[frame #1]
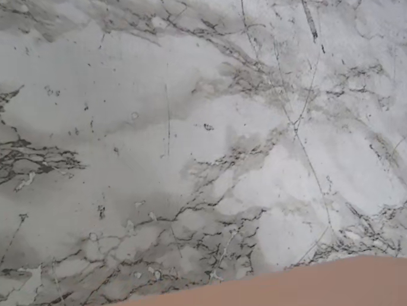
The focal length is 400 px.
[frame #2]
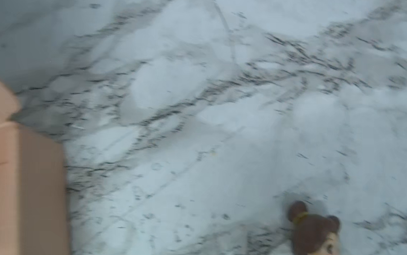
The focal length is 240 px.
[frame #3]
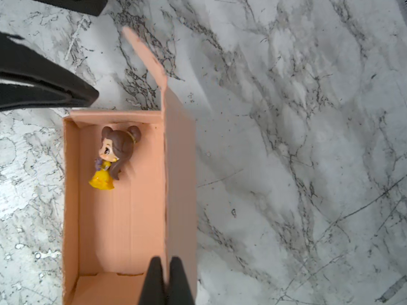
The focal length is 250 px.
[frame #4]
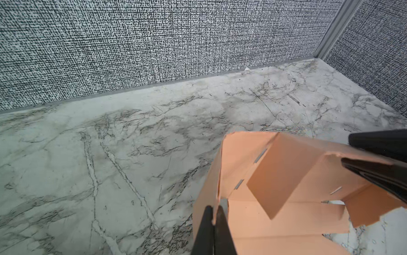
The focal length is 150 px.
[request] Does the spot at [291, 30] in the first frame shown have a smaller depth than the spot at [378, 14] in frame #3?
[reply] no
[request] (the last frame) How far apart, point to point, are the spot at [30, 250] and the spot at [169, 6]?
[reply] approximately 0.411 meters
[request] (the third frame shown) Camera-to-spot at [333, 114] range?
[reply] approximately 0.299 meters
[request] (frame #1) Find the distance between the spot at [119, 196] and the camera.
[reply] approximately 0.243 meters
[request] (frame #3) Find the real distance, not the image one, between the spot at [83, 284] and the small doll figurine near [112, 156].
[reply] approximately 0.112 meters
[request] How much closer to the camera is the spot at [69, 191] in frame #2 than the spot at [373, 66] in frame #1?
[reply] 0.295 meters
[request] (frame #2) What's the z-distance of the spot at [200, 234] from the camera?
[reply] approximately 0.181 meters
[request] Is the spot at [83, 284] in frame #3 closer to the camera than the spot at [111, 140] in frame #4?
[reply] yes
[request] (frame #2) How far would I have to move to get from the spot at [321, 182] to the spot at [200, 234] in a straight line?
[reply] approximately 0.101 meters
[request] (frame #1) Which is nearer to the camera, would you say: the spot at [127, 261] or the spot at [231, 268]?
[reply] the spot at [127, 261]
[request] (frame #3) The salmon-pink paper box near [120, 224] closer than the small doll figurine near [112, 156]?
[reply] no
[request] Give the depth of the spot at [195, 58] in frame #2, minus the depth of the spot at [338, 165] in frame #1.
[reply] -0.169 meters
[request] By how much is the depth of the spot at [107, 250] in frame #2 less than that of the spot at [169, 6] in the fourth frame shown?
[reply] 0.129 meters
